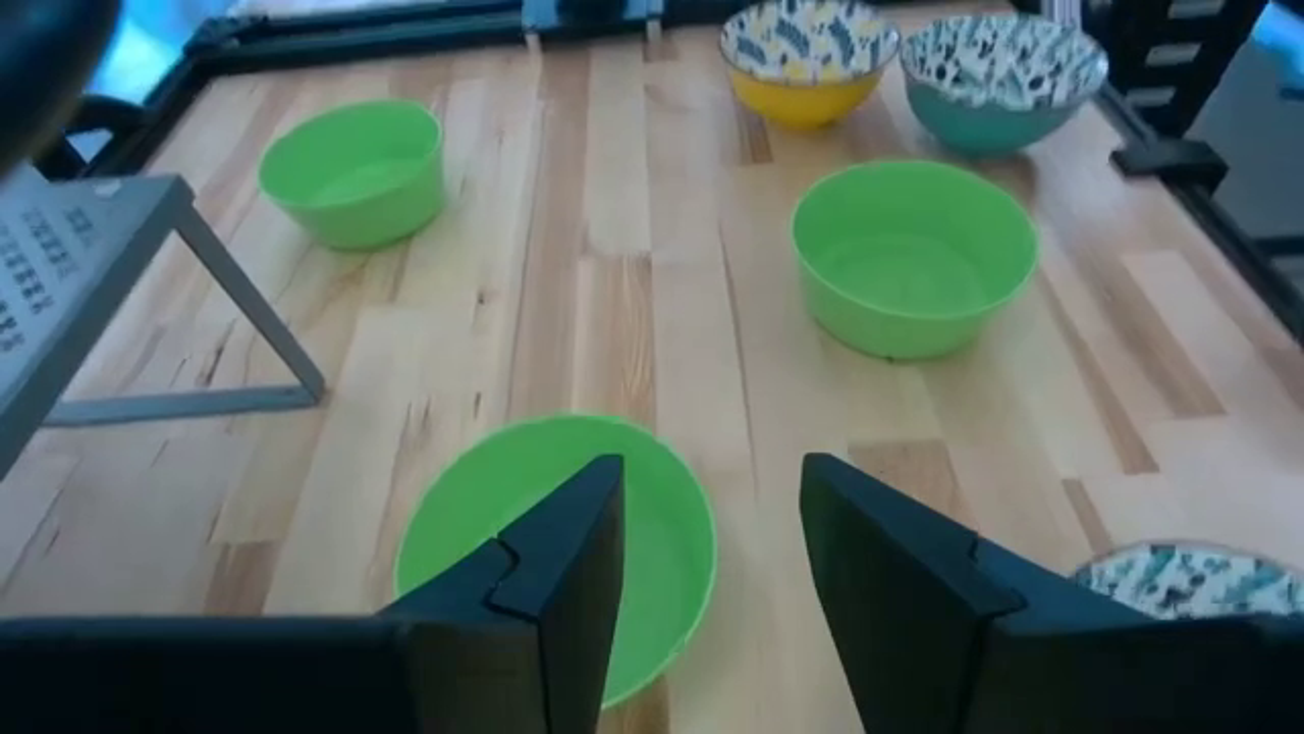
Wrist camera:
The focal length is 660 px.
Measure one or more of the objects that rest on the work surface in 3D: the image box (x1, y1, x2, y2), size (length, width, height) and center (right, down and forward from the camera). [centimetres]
- green bowl: [793, 161, 1037, 359]; [11.7, 11.4, 4.4]; [13.5, -5.4, 34.9] cm

